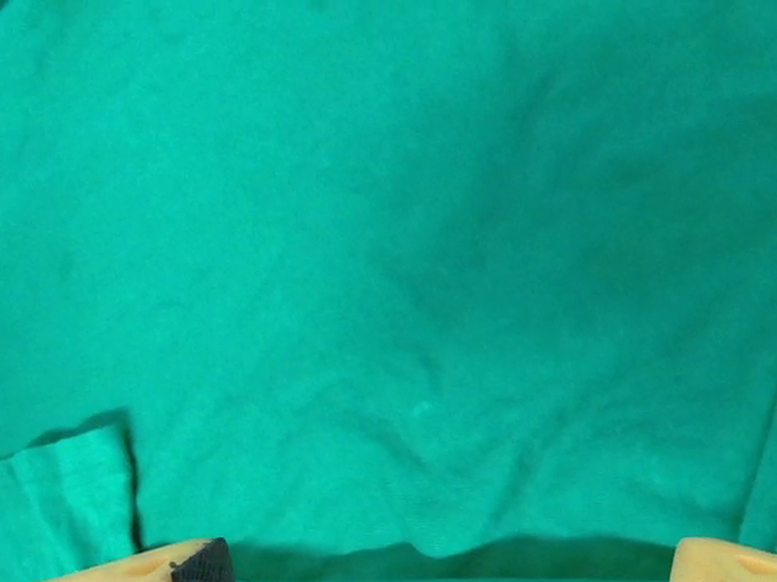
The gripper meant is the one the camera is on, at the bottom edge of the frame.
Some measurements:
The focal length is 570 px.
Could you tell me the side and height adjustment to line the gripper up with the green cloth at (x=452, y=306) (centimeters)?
0.1 cm to the right / 0.3 cm up
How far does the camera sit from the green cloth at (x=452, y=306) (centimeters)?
roughly 19.2 cm
